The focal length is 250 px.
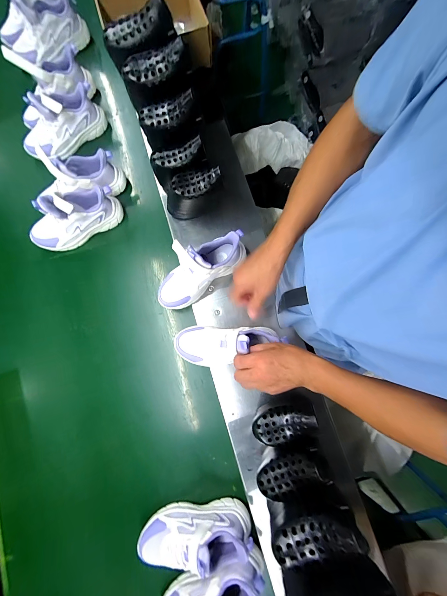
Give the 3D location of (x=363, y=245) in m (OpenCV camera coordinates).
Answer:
(0.150, -0.056, 0.263)

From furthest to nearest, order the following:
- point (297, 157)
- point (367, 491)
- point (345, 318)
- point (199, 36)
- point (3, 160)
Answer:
1. point (367, 491)
2. point (297, 157)
3. point (3, 160)
4. point (199, 36)
5. point (345, 318)

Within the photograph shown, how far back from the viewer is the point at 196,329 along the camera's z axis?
55.9cm

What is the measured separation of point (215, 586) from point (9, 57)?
1244 millimetres

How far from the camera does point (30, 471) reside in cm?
58.5

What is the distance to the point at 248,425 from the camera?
0.57 metres

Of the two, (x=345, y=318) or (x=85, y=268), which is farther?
(x=85, y=268)

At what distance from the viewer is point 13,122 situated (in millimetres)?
767

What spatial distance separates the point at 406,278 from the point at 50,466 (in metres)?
0.82

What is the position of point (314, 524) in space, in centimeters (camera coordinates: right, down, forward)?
(14.0, 34.9, 37.8)

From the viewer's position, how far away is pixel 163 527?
0.52 meters

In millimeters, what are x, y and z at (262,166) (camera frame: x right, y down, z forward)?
(164, -555, 1036)

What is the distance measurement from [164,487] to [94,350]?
0.37 meters

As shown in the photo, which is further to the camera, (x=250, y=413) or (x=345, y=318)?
(x=250, y=413)

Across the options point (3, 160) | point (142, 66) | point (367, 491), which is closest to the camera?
point (142, 66)

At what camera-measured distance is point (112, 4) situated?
2.247 feet

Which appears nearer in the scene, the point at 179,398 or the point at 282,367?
the point at 282,367

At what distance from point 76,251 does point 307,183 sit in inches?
24.03

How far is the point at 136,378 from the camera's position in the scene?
0.64 metres

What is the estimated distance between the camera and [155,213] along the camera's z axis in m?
0.71

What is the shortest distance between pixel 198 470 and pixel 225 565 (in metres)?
0.17

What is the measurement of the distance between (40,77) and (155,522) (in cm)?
111.7

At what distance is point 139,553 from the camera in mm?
507
